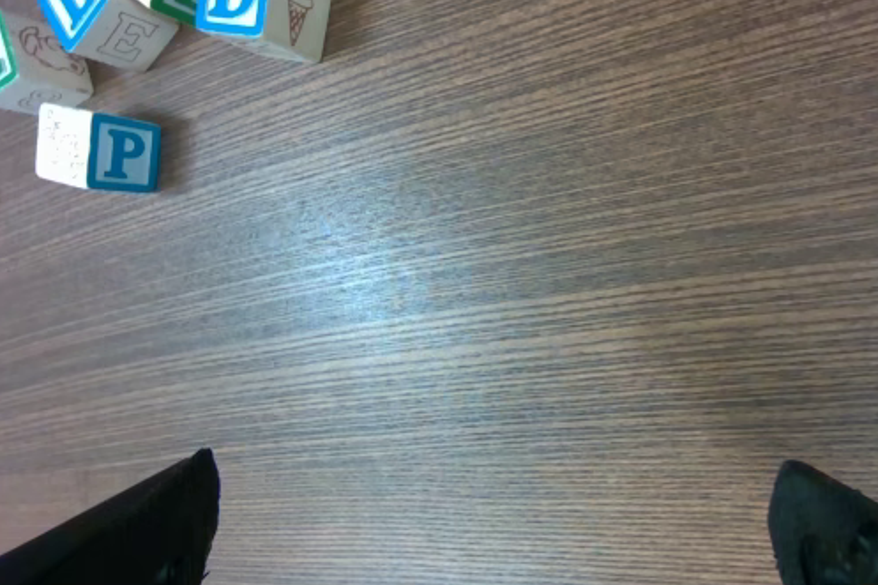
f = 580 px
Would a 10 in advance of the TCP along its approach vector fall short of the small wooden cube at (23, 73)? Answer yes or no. no
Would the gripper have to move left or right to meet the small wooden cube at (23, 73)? left
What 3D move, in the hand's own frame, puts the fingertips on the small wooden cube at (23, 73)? left 7.6 in / up 2.0 in / forward 6.7 in
